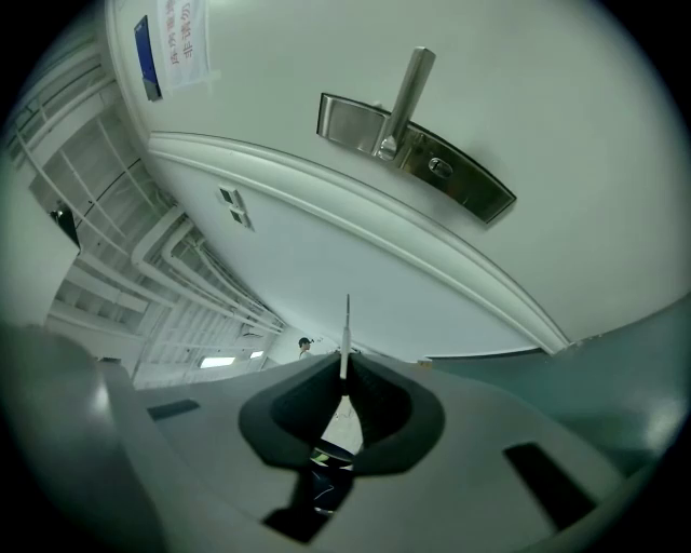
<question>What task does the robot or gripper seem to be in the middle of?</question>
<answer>Approaching a door handle</answer>
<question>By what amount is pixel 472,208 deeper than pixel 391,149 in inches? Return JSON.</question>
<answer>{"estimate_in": 2.1}</answer>
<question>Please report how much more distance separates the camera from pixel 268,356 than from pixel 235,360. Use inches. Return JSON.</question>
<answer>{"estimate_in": 52.9}</answer>
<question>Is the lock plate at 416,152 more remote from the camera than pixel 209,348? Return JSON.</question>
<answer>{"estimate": false}</answer>
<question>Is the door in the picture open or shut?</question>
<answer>The door appears to be shut.</answer>
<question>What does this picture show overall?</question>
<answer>A fisheye view from a gripper with dark fingers, facing a pale door with a metal lever handle, with a white wall, ceiling pipes and a person in the distance.</answer>
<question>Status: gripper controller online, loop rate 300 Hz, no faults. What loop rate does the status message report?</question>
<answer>The reported loop rate is 300 Hz.</answer>
